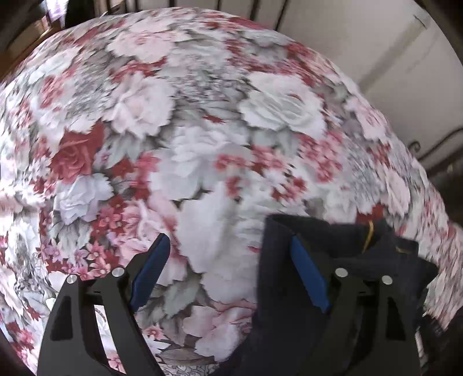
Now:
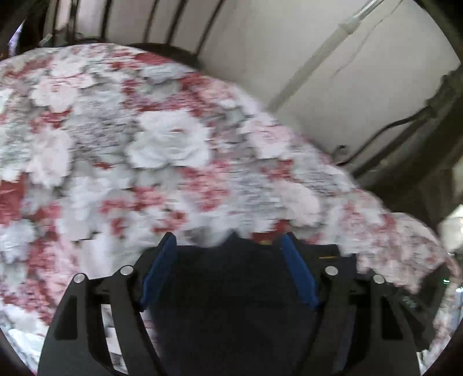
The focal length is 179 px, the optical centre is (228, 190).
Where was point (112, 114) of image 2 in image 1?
[217, 69]
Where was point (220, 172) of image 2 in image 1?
[335, 145]
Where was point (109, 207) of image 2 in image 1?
[225, 163]
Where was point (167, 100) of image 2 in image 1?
[276, 64]
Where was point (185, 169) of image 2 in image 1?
[302, 135]
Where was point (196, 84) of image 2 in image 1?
[302, 54]
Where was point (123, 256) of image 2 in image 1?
[236, 221]
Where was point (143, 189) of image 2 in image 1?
[261, 149]
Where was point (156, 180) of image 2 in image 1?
[274, 142]
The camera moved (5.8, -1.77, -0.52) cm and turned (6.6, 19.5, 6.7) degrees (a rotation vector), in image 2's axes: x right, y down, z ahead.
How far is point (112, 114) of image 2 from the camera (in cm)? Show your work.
In image 1: (217, 69)
Lens distortion: too large to triangulate
Depth by eye ≈ 16.7 cm
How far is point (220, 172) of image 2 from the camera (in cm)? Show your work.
In image 1: (335, 145)
Lens distortion: too large to triangulate
Depth by eye ≈ 20.5 cm
